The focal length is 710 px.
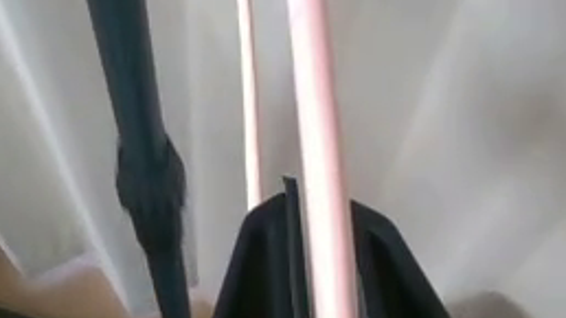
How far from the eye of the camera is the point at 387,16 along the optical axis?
20.62 inches

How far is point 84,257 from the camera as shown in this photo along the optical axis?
111.2 centimetres

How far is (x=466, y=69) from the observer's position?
1.781ft

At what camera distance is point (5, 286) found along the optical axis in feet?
3.570

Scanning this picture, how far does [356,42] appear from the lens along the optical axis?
56.0 centimetres

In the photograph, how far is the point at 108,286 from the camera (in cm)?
110.4

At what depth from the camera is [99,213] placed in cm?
90.9

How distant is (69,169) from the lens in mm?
814
